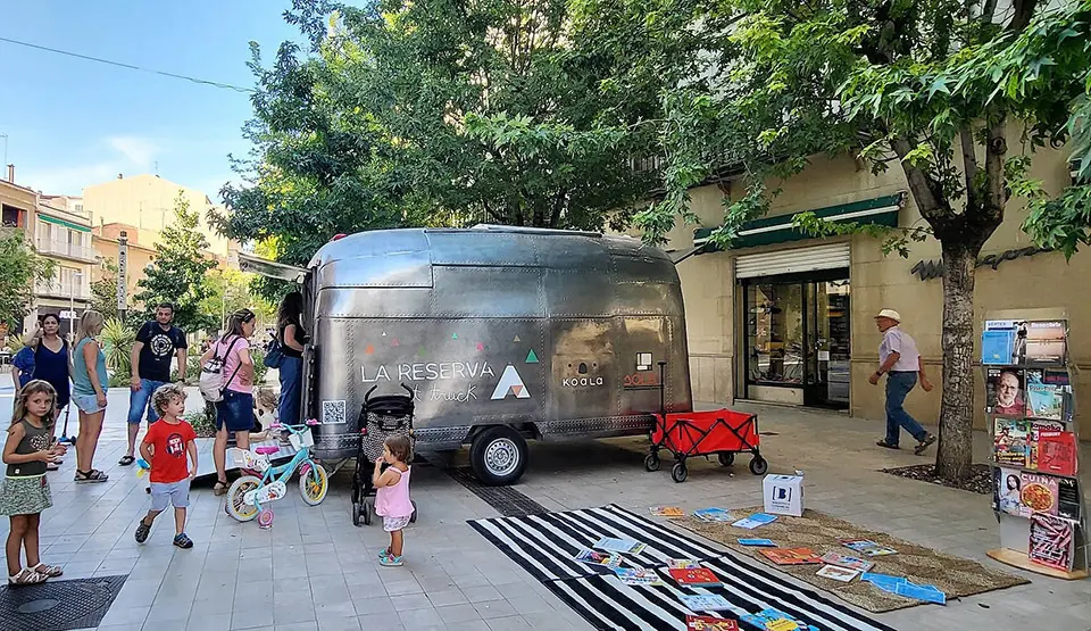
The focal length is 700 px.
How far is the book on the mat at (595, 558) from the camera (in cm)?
534.4
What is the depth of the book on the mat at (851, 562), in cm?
523.4
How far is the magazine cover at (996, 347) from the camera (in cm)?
546.5
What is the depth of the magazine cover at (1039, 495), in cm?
510.9
